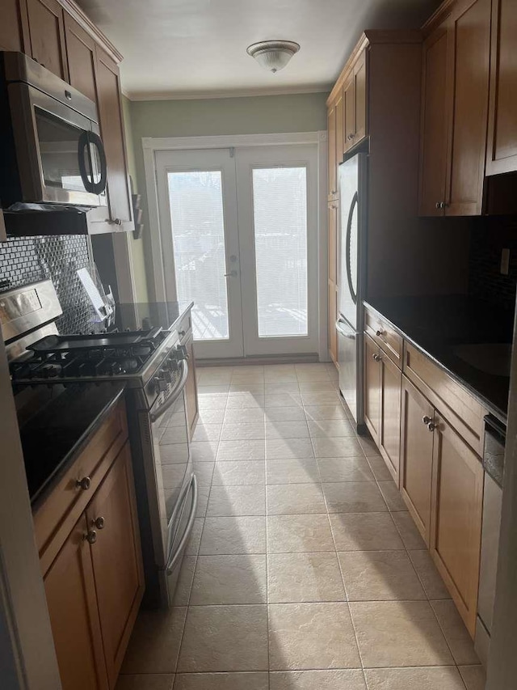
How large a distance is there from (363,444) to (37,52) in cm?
260

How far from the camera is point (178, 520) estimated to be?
6.97 ft

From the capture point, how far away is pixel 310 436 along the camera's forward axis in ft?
11.0

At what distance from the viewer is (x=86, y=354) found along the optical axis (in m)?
1.98

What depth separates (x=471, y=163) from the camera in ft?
7.15

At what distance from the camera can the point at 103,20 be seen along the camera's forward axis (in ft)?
9.23

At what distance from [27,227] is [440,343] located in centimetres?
174

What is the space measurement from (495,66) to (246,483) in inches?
87.6

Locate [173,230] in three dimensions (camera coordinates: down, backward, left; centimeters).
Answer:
(-107, -480, 80)

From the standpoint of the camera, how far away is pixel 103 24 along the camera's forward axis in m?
2.87

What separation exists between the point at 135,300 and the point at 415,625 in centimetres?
332

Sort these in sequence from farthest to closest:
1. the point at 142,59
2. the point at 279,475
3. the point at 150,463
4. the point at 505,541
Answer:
1. the point at 142,59
2. the point at 279,475
3. the point at 150,463
4. the point at 505,541

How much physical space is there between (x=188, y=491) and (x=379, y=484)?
3.37 ft

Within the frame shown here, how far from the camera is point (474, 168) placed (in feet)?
7.05

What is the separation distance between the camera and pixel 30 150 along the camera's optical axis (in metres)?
1.59

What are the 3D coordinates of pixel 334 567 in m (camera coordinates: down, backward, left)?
(0.92, -2.12, -0.31)

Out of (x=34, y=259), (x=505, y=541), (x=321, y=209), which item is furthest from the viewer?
(x=321, y=209)

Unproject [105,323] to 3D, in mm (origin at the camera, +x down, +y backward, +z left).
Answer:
(-119, -2904, 867)

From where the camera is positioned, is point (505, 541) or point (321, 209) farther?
point (321, 209)

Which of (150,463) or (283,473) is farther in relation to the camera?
(283,473)

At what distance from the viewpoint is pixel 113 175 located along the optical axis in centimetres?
279

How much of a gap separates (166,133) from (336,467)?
10.8 ft

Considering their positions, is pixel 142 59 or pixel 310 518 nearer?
pixel 310 518
